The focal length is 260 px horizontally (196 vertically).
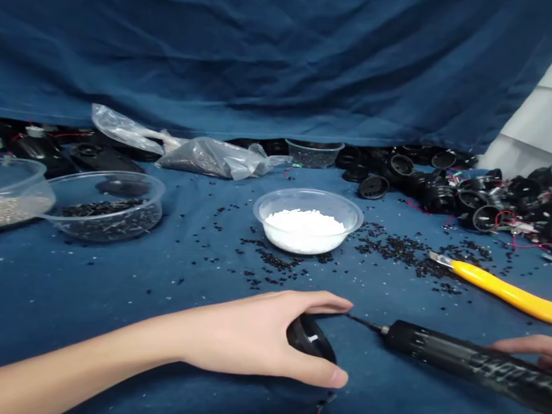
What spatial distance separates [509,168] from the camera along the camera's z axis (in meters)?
0.594

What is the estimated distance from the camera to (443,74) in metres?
0.527

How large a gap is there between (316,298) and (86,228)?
11.67 inches

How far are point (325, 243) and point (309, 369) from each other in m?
0.194

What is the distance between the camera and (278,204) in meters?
0.412

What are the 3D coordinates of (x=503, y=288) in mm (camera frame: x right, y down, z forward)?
(270, 127, 258)

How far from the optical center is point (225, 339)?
5.75 inches

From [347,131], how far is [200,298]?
561 millimetres

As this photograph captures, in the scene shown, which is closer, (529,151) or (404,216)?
(404,216)

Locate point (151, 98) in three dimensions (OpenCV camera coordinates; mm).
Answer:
(-238, -279, 597)

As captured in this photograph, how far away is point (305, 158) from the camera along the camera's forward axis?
0.636 meters

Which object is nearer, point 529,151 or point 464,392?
point 464,392

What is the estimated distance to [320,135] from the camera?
619 millimetres

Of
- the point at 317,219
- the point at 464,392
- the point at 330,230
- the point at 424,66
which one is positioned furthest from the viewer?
the point at 424,66

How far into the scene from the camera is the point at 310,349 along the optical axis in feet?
0.505

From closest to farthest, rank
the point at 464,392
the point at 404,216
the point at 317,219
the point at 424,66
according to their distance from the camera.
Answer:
the point at 464,392, the point at 317,219, the point at 404,216, the point at 424,66

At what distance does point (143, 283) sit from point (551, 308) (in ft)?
1.485

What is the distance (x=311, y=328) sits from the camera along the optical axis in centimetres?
20.6

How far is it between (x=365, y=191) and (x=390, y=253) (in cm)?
19.2

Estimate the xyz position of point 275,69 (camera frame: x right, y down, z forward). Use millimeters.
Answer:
(7, -334, 540)

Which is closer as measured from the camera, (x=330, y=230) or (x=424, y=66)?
(x=330, y=230)

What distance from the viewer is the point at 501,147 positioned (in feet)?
2.014

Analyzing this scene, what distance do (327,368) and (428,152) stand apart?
2.384 feet
